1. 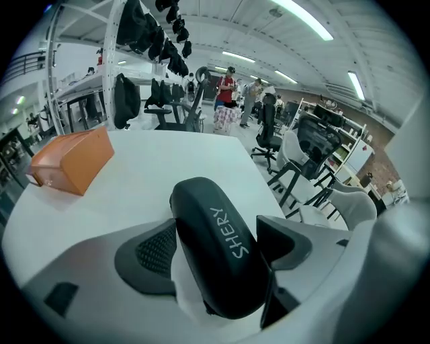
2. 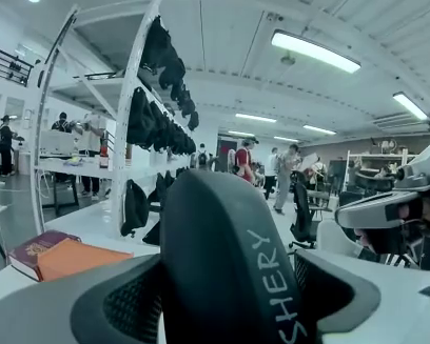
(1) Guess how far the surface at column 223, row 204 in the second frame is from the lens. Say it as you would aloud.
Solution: Ninety-nine millimetres
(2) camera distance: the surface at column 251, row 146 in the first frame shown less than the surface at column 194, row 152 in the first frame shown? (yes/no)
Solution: No
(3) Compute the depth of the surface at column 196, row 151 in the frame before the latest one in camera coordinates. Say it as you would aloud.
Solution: Two hundred eighty-two millimetres
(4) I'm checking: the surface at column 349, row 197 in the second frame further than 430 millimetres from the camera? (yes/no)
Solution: Yes
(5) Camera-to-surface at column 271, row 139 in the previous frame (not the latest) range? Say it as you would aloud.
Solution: One thousand four hundred ninety-eight millimetres
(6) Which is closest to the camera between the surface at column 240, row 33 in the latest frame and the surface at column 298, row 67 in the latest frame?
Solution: The surface at column 240, row 33 in the latest frame
